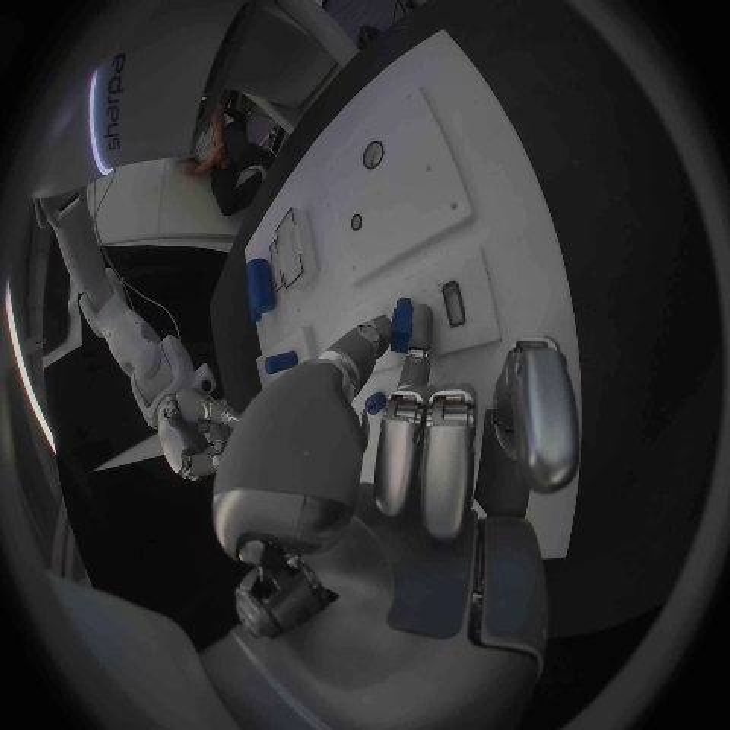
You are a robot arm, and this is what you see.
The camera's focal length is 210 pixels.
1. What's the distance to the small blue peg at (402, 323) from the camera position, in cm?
13.2 centimeters.
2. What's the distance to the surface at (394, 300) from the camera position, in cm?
15.5 centimeters.
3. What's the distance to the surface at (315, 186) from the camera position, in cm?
19.6 centimeters.
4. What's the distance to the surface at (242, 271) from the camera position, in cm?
34.0 centimeters.
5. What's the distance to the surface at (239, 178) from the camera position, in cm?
122.0 centimeters.
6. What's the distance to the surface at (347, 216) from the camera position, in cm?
16.8 centimeters.
